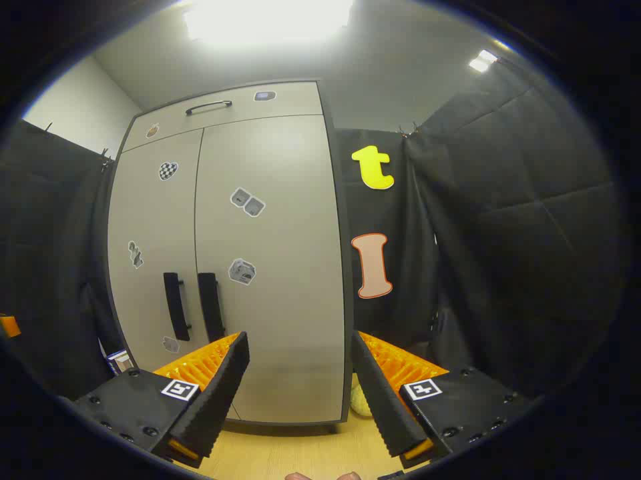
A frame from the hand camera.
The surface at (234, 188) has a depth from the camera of 0.34 m.
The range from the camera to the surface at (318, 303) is 0.35 m.
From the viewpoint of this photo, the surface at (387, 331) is 1.05 m away.
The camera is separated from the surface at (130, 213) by 0.32 m.
